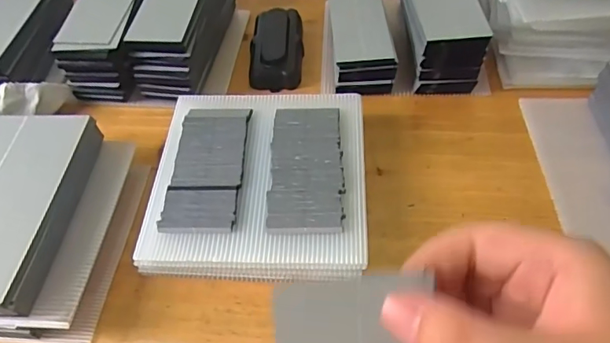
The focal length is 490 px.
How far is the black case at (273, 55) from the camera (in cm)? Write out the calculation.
Opposite edges: (278, 8), (275, 92)
True span ≈ 8.5 cm
Span in pixels = √((278 - 275)² + (92 - 8)²) = 84 px
Distance from the camera = focal length × true span / span in pixels = 490 × 8.5 / 84 = 49.6 cm
